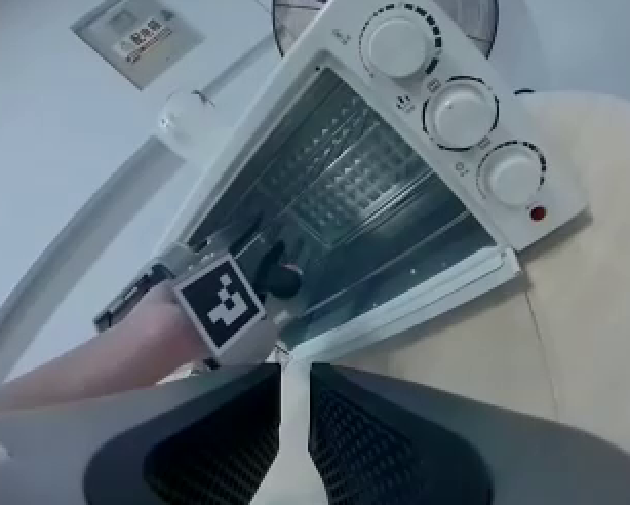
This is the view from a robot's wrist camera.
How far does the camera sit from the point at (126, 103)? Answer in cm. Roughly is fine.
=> 113 cm
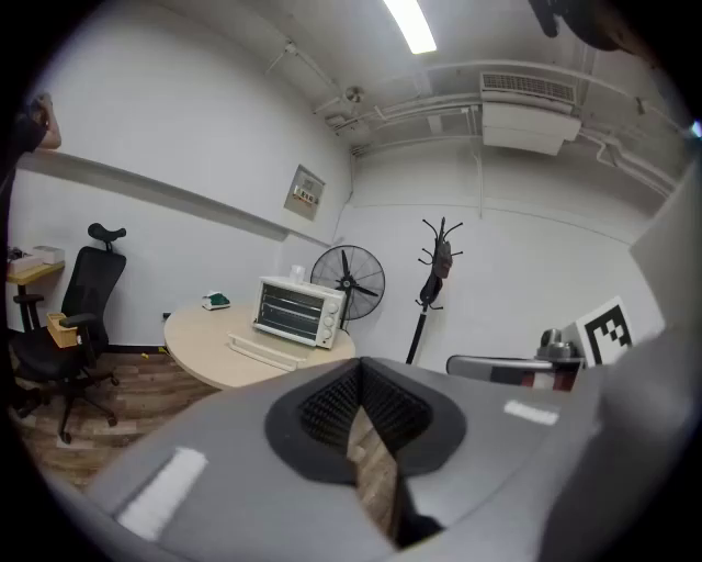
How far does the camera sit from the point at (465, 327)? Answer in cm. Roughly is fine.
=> 135 cm
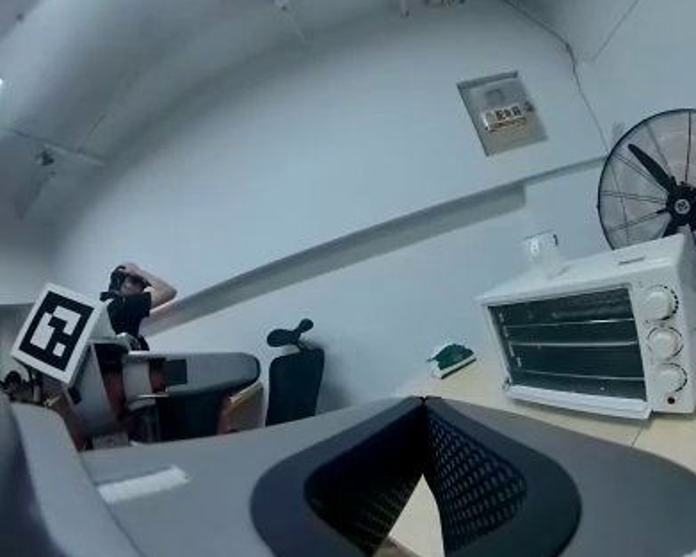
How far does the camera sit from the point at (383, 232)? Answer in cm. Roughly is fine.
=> 164 cm
